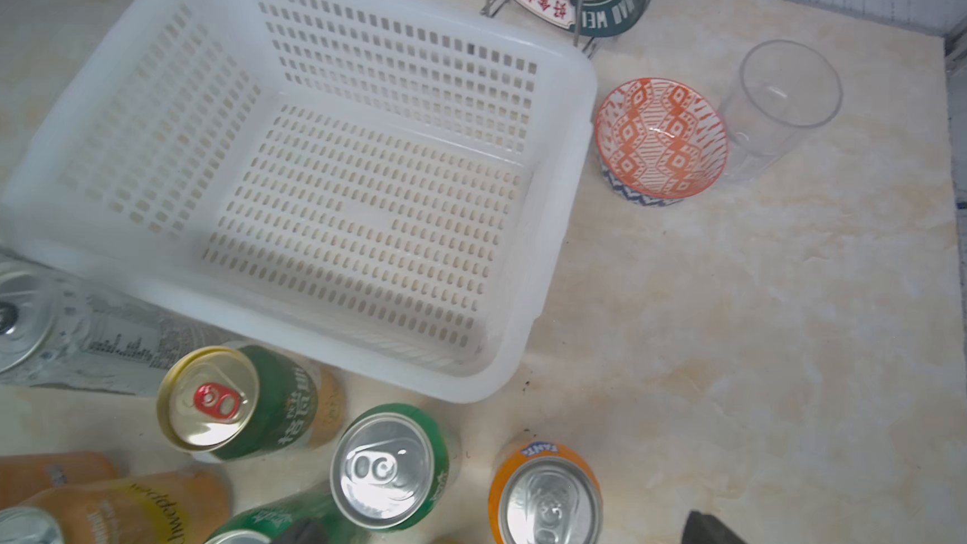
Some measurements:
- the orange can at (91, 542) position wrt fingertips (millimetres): left 215, down 100, forward 57
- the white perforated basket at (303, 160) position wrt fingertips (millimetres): left 202, up 42, forward 323
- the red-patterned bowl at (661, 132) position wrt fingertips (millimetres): right 149, up 64, forward 340
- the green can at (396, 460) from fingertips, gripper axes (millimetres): left 60, down 70, forward 81
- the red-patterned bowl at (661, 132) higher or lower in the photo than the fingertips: higher
